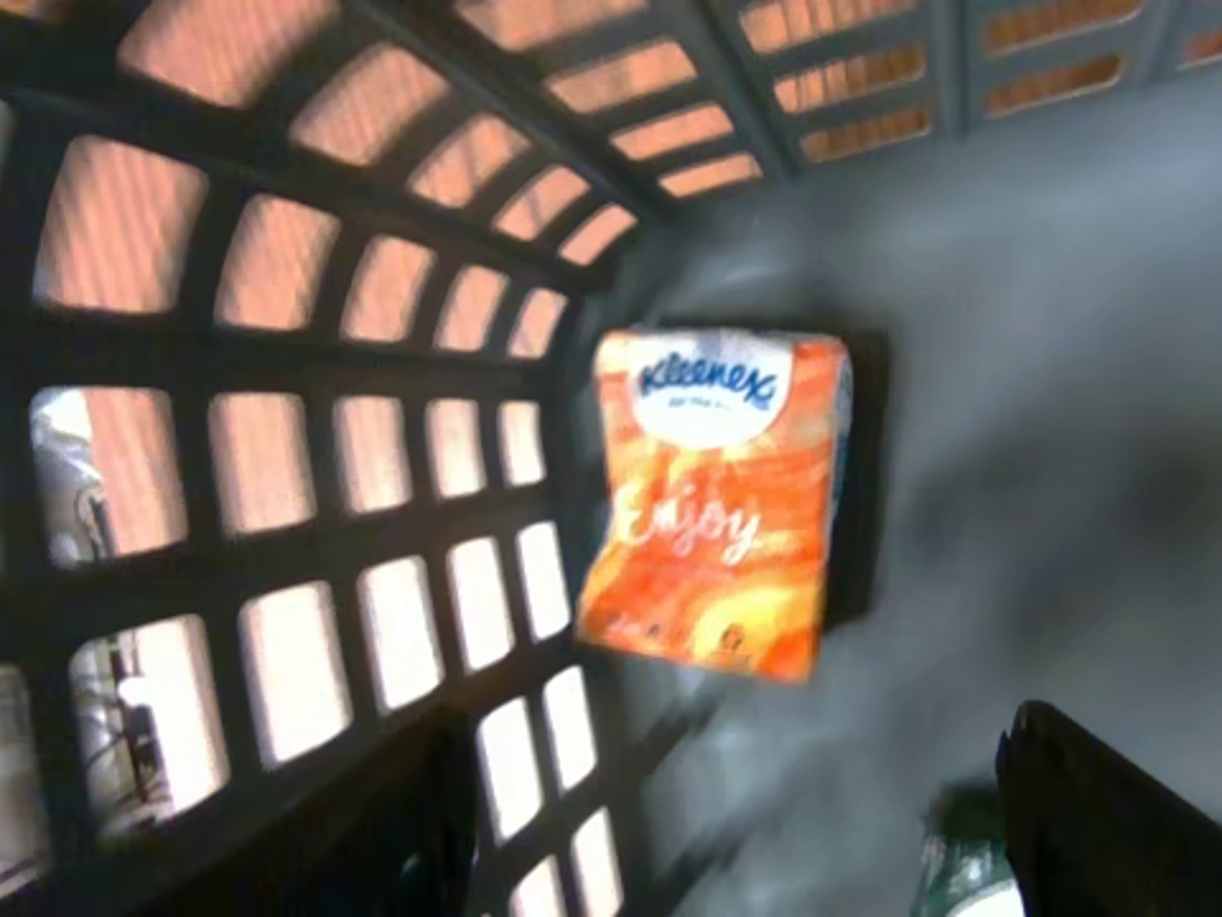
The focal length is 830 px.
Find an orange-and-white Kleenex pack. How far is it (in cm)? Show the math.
Pixel: (721, 398)
Endpoints: (700, 662), (727, 329)
Size in pixels = sqrt((727 - 700)^2 + (662 - 329)^2) = 334 px
True size ≈ 7.0 cm
Distance = focal length * true size / size in pixels = 830 * 7.0 / 334 = 17.4 cm
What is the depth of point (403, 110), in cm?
12.4
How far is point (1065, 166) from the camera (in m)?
0.176
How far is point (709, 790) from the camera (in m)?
0.211
